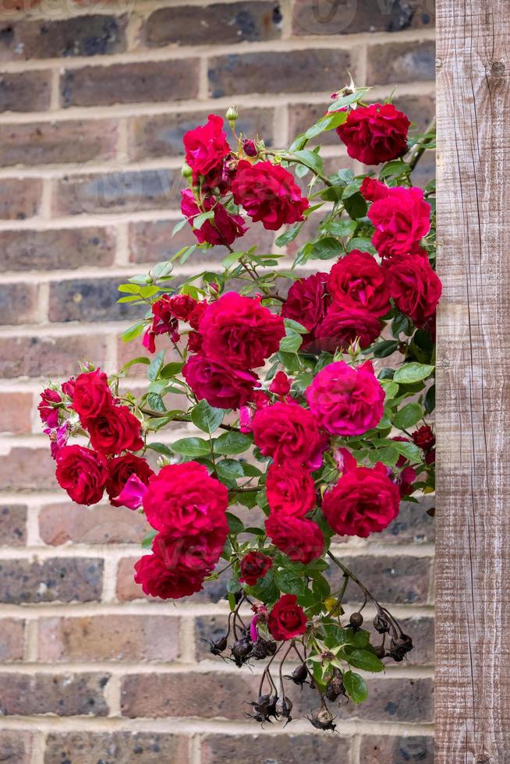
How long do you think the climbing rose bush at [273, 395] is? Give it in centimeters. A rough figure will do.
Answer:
72
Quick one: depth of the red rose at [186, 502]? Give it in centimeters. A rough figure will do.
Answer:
139
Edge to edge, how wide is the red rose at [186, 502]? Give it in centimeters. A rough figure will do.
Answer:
9
